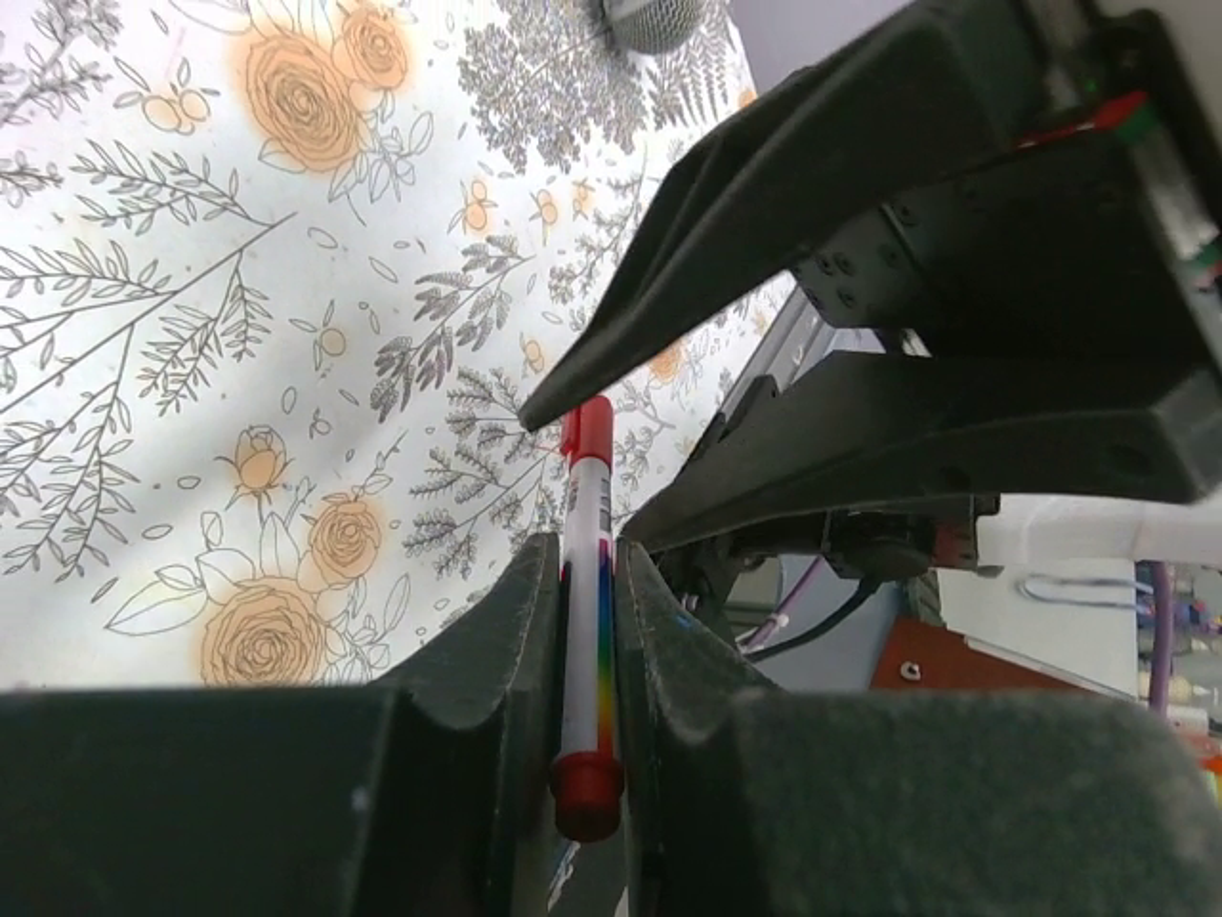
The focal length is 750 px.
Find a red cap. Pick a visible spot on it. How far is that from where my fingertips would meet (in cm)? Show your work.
Where the fingertips would meet: at (589, 556), depth ≈ 14.9 cm
Red cap: at (587, 778), depth ≈ 9.1 cm
Ahead = object depth - fingertip depth = 9.1 - 14.9 = -5.8 cm
Right of the fingertips ≈ 0.0 cm
Down from the fingertips ≈ 2.0 cm
Distance = √(ahead² + right² + down²) = √((-5.8)² + 0.0² + 2.0²) = 6.1 cm
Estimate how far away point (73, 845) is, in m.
0.030
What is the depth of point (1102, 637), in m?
2.546
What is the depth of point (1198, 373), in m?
0.112
